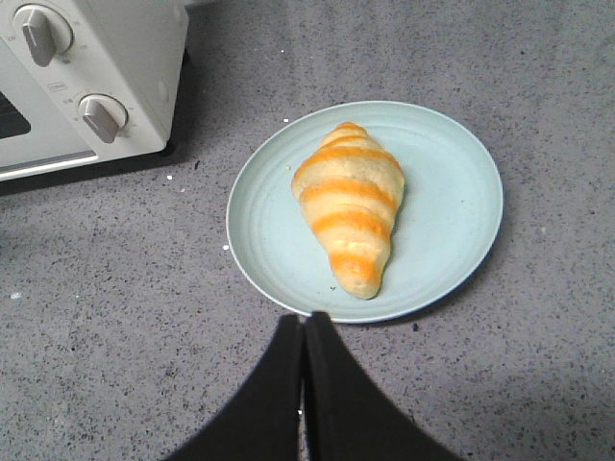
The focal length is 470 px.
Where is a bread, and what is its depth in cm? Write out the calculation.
Position in the image: (347, 187)
Edge pixels: (313, 233), (403, 186)
Apparent size = √((403 − 313)² + (233 − 186)²) = 102 px
True size ≈ 7.4 cm
Distance from the camera = focal length × true size ÷ apparent size = 470 × 7.4 ÷ 102 = 34.1 cm
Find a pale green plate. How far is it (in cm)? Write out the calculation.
Position in the image: (449, 216)
Edge pixels: (234, 255), (496, 167)
Apparent size = √((496 − 234)² + (255 − 167)²) = 276 px
True size ≈ 19.8 cm
Distance from the camera = focal length × true size ÷ apparent size = 470 × 19.8 ÷ 276 = 33.7 cm
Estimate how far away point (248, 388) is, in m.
0.08
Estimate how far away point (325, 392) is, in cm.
7.9
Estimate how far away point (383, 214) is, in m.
0.33
